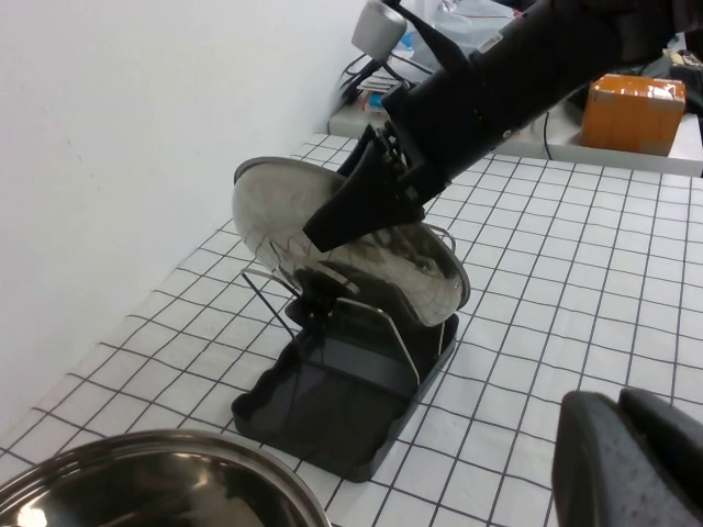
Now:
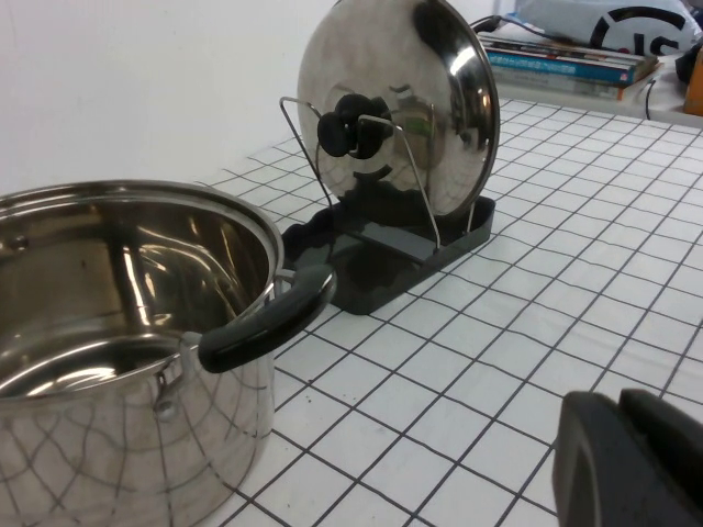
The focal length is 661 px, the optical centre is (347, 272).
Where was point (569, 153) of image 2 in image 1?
[492, 216]
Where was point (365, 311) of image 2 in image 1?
[366, 476]
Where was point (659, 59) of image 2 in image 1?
hidden
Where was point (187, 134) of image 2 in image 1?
[120, 275]
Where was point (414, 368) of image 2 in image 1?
out of view
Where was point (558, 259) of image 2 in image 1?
[524, 367]
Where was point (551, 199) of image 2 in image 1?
[495, 283]
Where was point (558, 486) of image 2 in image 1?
on the gripper
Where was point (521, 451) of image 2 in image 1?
out of view
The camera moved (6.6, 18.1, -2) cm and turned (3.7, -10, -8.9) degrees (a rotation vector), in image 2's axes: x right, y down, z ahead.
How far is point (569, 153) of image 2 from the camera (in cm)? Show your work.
Match in image 1: (492, 216)
Lens distortion: small
Without the rotation = (492, 216) rotated by (-3.7, 10, 8.9) degrees = (622, 290)
Disparity in y = 290 - 153 = 137 px
Pixels from centre = 290 - 272 = 18 px
Depth = (focal length · move down - pixels from centre · move ahead) / disparity = (661 · 18.1 - 18 · (-2)) / 137 = (11964.1 - (-36)) / 137 = 12000.1 / 137 = 87.6 cm
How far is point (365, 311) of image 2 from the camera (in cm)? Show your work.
Match in image 1: (366, 476)
Lens distortion: small
Without the rotation = (366, 476) rotated by (-3.7, 10, 8.9) degrees = (448, 537)
Disparity in y = 537 - 311 = 226 px
Pixels from centre = 537 - 272 = 265 px
Depth = (focal length · move down - pixels from centre · move ahead) / disparity = (661 · 18.1 - 265 · (-2)) / 226 = (11964.1 - (-530)) / 226 = 12494.1 / 226 = 55.3 cm
